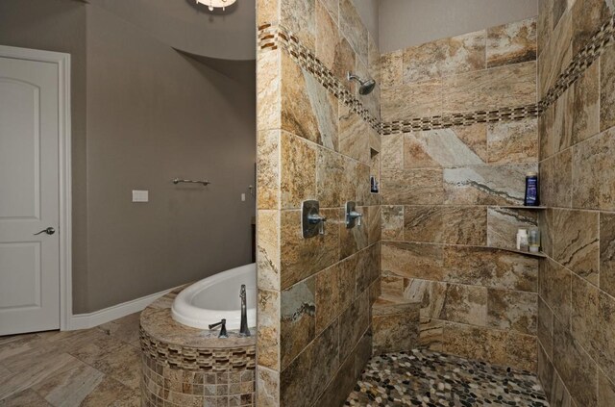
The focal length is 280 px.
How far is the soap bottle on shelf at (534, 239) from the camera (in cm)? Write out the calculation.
Endpoints: (534, 227), (534, 253)
Real span ≈ 16.8 cm
Span in the image = 253 - 227 = 26 px
Depth = focal length × real span / span in the image = 280 × 16.8 / 26 = 180.9 cm
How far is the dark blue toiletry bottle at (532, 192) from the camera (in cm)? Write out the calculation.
Endpoints: (531, 173), (531, 206)
Real span ≈ 21.2 cm
Span in the image = 206 - 173 = 33 px
Depth = focal length × real span / span in the image = 280 × 21.2 / 33 = 179.9 cm
